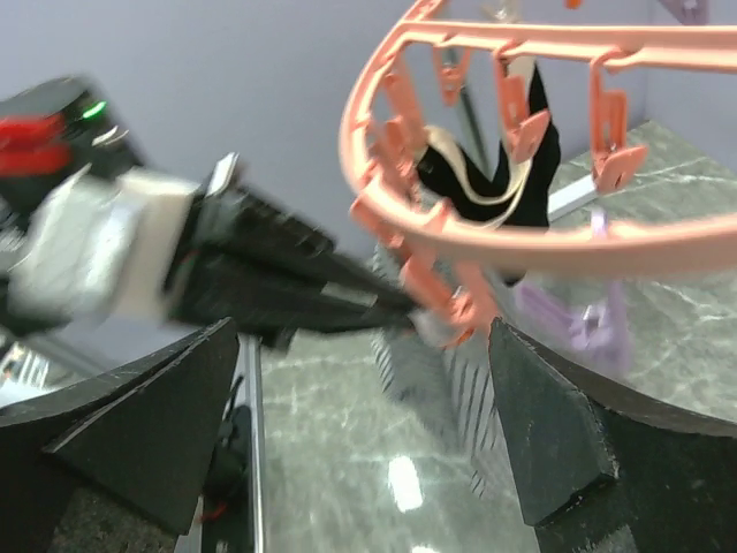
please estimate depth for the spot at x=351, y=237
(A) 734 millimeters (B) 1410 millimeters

A

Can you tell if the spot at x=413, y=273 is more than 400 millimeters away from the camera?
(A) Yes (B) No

B

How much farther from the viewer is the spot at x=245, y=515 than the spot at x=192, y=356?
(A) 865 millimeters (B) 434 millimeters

B

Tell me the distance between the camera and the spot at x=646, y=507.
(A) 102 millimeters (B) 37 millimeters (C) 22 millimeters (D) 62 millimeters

D

